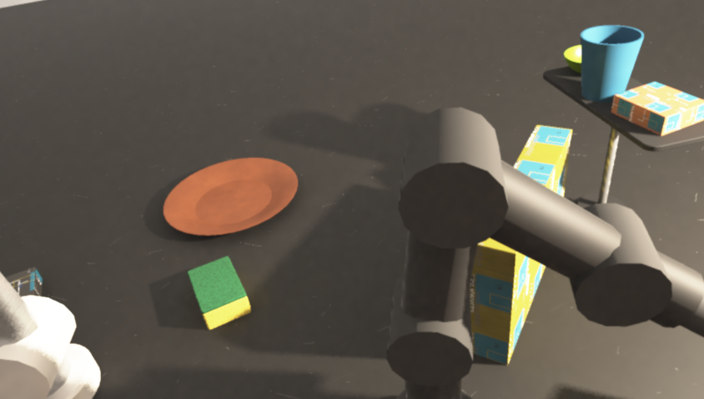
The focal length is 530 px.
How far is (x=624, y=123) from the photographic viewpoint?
0.73 meters

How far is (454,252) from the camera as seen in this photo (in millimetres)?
416

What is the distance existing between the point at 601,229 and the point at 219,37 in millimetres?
1789

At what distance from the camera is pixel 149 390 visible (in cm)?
71.0

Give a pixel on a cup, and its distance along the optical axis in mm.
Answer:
(607, 60), 740 mm

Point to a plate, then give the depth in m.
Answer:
(230, 196), 1.069 m

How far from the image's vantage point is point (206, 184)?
1107 millimetres

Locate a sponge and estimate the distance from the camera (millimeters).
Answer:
(218, 292), 792 millimeters

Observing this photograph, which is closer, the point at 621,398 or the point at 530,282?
the point at 621,398

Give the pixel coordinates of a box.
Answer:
[659, 108]

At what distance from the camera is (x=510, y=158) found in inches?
42.19

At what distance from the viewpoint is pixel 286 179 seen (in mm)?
1074

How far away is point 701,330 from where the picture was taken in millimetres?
473

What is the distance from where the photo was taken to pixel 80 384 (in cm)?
68.9

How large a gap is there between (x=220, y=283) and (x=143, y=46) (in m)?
1.50

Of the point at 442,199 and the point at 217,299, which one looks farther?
the point at 217,299

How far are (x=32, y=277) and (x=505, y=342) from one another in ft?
2.49

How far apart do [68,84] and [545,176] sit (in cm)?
161.7

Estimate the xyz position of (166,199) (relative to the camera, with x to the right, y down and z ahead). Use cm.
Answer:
(-36.5, -0.1, 105.3)

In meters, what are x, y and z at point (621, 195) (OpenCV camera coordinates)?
(0.470, -0.006, 0.931)

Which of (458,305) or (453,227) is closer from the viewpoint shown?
(453,227)
